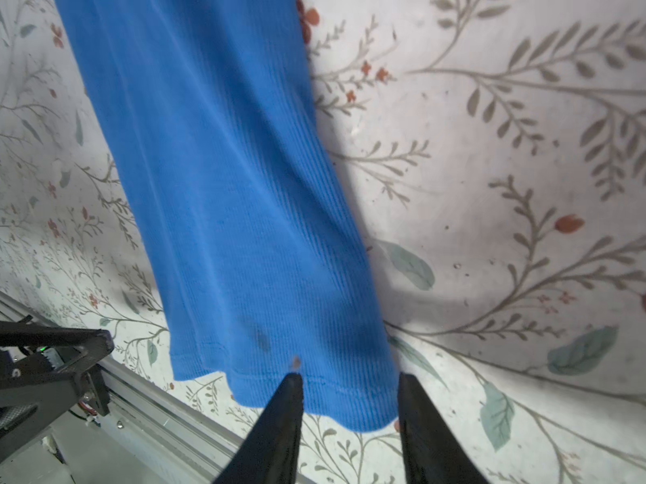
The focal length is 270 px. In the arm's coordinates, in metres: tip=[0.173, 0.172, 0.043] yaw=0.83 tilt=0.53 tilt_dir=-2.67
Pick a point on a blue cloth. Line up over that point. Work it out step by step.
Blue cloth: at (196, 76)
Spot straight below the gripper: (369, 356)
Gap right in the image: about -0.075 m
Gap up in the image: about 0.101 m
Image right, in the arm's axes = (cos(yaw), sin(yaw)) = (cos(0.83), sin(0.83)) = (0.675, 0.738)
Image up, in the arm's axes = (-sin(yaw), cos(yaw)) = (-0.738, 0.675)
Move = gap right * image right + gap up * image up = -0.075 * (0.675, 0.738) + 0.101 * (-0.738, 0.675) = (-0.125, 0.013) m
Target = tip + move = (0.173, 0.172) + (-0.125, 0.013) = (0.048, 0.185) m
Length of the move = sqrt((-0.125)^2 + 0.013^2) = 0.126 m
Lined up before moving (within 0.02 m)? 0.126 >= 0.02, so no
